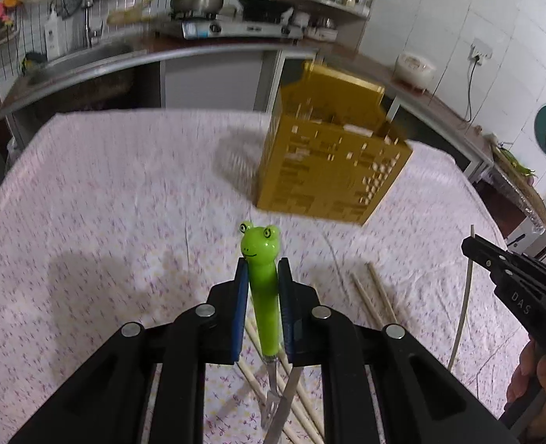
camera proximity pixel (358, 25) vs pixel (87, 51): Pixel (87, 51)
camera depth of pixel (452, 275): 30 cm
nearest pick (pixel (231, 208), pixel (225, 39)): Pixel (231, 208)
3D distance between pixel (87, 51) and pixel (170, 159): 95 cm
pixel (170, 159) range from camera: 31 cm
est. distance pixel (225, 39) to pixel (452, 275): 111 cm
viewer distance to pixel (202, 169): 31 cm
